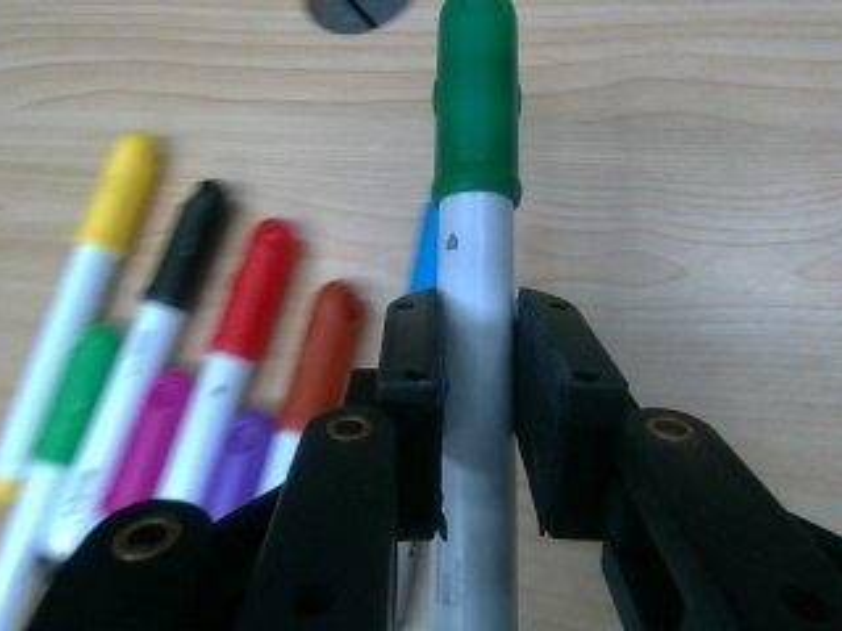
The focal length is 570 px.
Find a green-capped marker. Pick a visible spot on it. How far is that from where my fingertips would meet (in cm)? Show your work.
Where the fingertips would meet: at (464, 358), depth ≈ 11.2 cm
Green-capped marker: at (477, 98), depth ≈ 11.0 cm
Forward = object depth − fingertip depth = 11.0 − 11.2 = -0.2 cm
Right of the fingertips ≈ 0.2 cm
Down from the fingertips ≈ -5.0 cm
Total distance = √(forward² + right² + down²) = √((-0.2)² + 0.2² + (-5.0)²) = 5.0 cm
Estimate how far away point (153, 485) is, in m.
0.171
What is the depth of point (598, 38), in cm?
18.6
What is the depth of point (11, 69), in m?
0.253
